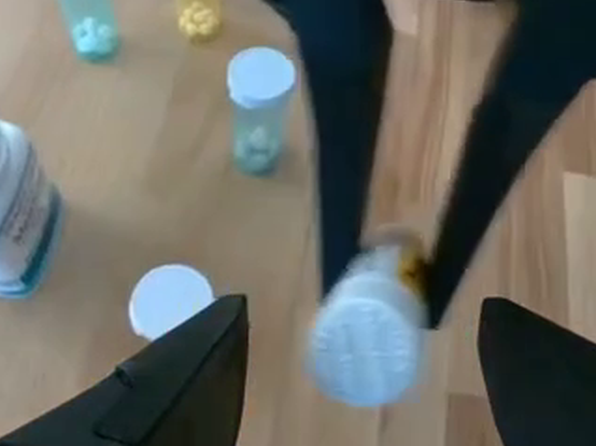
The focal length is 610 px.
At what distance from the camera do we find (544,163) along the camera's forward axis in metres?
0.488

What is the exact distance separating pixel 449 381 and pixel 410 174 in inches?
6.32

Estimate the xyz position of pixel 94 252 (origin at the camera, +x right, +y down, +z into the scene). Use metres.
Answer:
(-0.089, 0.013, 0.267)

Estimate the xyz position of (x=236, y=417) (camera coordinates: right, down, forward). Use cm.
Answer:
(-1.0, 3.0, 9.5)

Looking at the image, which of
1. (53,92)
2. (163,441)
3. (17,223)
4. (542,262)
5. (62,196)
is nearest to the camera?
(163,441)

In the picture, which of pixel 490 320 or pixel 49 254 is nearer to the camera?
pixel 490 320

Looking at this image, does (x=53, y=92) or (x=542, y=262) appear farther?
(x=542, y=262)

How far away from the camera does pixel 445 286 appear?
0.468 ft

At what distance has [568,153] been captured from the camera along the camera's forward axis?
494 millimetres

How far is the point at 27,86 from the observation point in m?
0.301

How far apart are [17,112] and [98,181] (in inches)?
2.19

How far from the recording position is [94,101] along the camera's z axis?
301 millimetres

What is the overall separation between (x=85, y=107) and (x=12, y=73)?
4.2 centimetres

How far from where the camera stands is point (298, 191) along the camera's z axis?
29.0cm

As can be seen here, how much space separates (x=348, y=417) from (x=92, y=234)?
8.25 inches

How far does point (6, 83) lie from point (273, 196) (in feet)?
0.473

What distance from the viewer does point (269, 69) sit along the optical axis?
24.3cm

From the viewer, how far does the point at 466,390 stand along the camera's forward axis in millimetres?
403

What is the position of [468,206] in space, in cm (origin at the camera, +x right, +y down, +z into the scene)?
(3.8, -0.4, 13.4)

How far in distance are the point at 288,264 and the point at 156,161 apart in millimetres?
81

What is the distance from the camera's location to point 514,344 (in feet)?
0.290

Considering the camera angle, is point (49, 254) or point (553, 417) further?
point (49, 254)

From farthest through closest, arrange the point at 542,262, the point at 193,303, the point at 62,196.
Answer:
the point at 542,262, the point at 62,196, the point at 193,303
